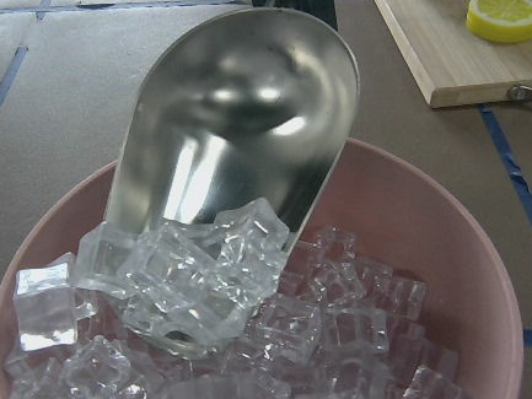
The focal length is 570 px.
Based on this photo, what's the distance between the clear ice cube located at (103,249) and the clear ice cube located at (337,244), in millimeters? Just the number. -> 128
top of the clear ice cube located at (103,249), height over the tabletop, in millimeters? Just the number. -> 116
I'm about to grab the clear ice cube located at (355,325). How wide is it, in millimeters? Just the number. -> 27
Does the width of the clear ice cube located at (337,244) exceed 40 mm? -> no
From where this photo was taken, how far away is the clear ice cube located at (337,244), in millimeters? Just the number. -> 298
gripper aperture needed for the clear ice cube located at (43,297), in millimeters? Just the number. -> 23
